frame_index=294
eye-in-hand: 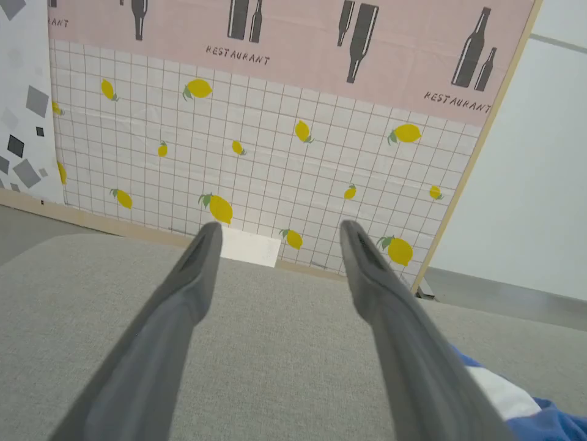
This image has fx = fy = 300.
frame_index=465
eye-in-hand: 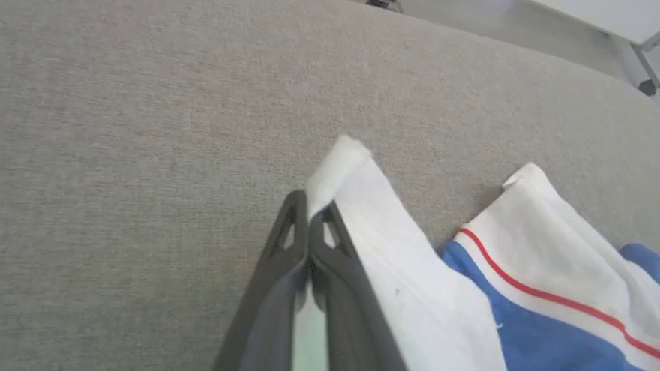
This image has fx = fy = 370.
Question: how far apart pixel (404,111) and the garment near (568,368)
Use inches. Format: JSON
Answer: {"answer_in": 6.7}

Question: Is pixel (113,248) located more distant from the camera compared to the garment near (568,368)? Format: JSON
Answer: {"answer": false}

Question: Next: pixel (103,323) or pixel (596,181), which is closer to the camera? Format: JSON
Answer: {"answer": "pixel (103,323)"}

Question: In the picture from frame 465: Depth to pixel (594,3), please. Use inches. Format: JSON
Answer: {"answer_in": 45.6}

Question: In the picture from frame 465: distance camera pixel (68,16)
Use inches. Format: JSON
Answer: {"answer_in": 6.9}

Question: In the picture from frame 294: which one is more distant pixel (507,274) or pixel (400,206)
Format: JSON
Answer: {"answer": "pixel (507,274)"}

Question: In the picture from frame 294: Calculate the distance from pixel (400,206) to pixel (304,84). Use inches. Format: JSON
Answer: {"answer_in": 17.7}

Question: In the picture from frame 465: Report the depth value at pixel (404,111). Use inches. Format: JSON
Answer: {"answer_in": 10.1}

